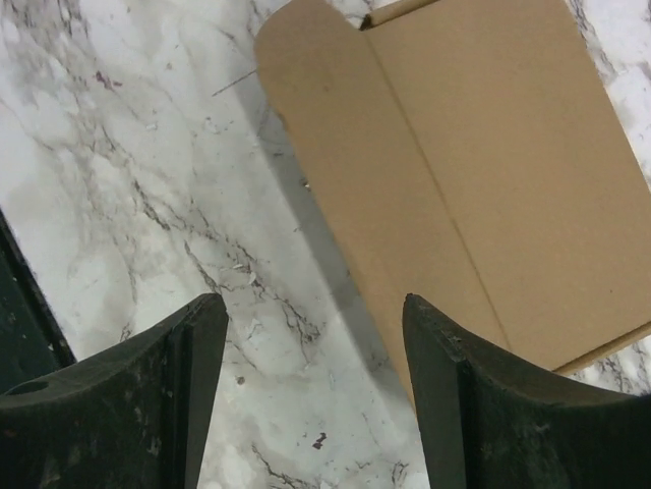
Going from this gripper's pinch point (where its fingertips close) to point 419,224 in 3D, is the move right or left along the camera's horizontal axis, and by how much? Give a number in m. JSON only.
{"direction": "right", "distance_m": 0.044}

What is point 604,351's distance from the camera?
7.64 inches

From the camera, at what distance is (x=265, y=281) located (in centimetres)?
23.4

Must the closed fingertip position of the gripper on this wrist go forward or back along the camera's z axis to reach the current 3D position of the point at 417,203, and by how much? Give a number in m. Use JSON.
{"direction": "forward", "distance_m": 0.039}

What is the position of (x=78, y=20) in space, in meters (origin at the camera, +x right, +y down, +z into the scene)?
(-0.129, -0.116, 0.229)

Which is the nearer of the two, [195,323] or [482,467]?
[482,467]

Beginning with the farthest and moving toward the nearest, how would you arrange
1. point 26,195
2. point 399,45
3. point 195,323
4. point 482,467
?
point 26,195 > point 399,45 > point 195,323 > point 482,467

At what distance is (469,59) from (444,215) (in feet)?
0.229

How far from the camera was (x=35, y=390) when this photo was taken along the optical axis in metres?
0.072

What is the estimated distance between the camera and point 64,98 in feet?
0.746

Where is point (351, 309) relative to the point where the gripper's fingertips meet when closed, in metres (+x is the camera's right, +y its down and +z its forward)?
(0.018, 0.015, 0.088)

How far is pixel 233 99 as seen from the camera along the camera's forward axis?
9.25 inches

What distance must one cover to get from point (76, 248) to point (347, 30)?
170 mm

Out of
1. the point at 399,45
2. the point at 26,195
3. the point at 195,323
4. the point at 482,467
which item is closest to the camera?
the point at 482,467

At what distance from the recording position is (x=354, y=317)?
0.779 ft

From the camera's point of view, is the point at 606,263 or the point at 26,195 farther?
the point at 26,195

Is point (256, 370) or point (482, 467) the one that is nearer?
point (482, 467)

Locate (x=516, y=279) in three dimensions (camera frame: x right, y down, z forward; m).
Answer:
(0.083, 0.015, 0.192)

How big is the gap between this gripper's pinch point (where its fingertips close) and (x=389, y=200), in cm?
6.3

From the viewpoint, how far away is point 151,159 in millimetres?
230

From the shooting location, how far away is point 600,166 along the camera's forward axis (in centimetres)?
19.6

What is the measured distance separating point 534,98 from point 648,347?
0.547ft

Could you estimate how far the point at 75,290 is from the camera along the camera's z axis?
225 millimetres

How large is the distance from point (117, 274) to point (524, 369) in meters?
0.205

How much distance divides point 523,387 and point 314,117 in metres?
0.144

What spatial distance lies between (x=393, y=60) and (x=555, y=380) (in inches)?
6.05

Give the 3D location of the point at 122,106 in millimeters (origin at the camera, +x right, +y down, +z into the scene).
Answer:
(-106, -72, 230)
